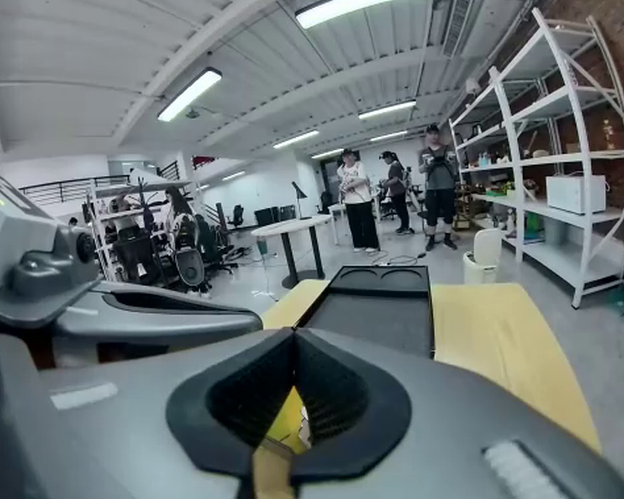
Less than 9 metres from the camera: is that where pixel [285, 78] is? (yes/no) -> Yes.
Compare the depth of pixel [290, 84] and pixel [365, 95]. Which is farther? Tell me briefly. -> Pixel [365, 95] sits farther back.
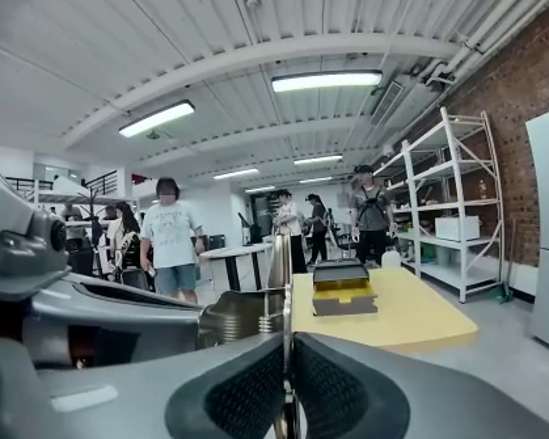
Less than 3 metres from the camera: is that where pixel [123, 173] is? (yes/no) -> No.
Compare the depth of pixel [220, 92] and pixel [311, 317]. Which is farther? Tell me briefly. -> Pixel [220, 92] sits farther back.
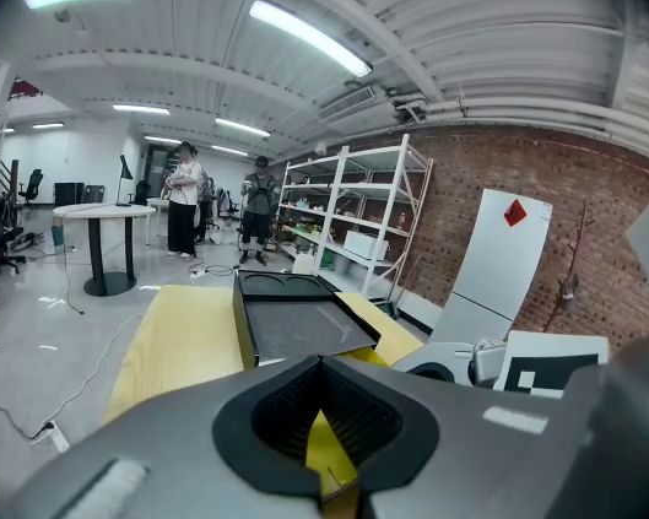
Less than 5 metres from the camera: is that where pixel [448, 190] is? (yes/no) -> Yes.
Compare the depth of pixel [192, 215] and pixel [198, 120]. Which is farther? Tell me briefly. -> Pixel [198, 120] sits farther back.
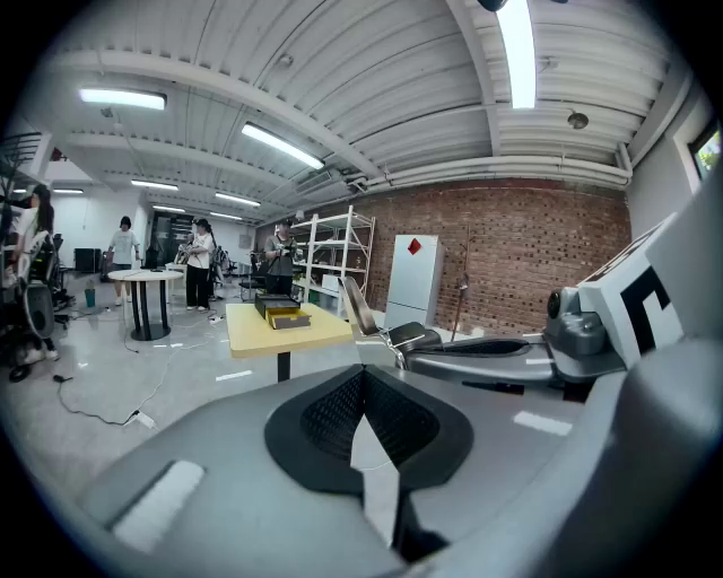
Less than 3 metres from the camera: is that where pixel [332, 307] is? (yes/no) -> No.
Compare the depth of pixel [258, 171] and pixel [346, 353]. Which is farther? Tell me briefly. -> Pixel [258, 171] sits farther back.
